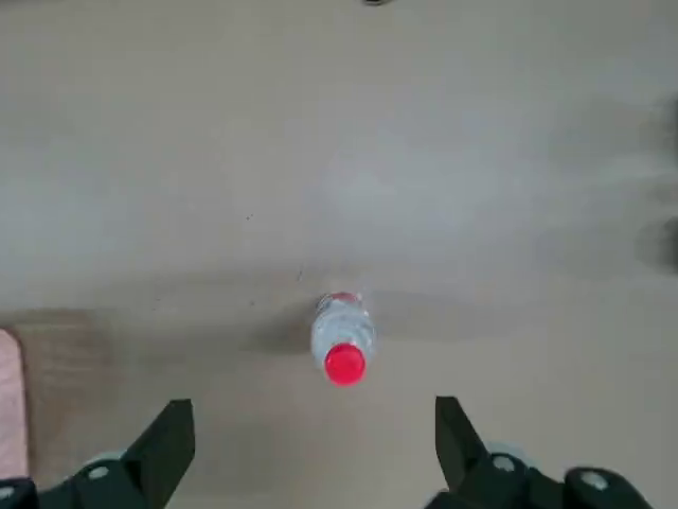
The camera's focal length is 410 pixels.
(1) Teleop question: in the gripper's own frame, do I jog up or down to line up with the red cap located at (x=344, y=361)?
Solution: Down
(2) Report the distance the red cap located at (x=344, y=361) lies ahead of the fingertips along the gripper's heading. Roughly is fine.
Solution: About 0.15 m
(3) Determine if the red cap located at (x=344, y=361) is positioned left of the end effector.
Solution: No
